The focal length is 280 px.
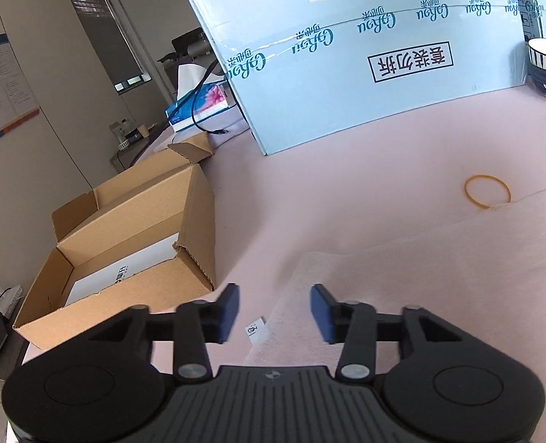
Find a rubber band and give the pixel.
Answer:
[488, 192]

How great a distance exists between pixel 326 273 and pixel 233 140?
1.207ft

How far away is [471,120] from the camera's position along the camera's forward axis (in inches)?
10.25

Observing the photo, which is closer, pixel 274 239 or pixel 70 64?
pixel 274 239

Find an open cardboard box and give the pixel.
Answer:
(131, 250)

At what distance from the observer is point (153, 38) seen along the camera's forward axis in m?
3.082

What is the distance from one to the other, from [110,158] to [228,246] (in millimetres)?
2333

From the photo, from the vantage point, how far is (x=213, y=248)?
10.04 inches

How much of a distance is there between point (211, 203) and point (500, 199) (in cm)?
28.9

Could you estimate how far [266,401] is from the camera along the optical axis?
0.048 meters

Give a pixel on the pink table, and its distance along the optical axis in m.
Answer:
[347,176], 0.269 m

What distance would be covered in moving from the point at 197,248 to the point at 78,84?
2.557 metres

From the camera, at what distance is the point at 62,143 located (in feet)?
4.960

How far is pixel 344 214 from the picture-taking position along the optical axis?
0.227 meters

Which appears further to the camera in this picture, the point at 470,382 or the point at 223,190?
the point at 223,190

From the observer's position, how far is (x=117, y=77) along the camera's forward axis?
2.547m

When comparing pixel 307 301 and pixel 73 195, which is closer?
pixel 307 301

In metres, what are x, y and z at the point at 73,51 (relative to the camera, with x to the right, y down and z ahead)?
(-1.833, -1.576, 1.692)

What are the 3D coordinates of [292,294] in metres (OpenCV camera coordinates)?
(0.014, 0.049, 0.186)

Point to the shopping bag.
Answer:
[402, 279]

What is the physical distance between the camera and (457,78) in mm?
295

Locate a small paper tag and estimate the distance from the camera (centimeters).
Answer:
(256, 330), 17.4 centimeters
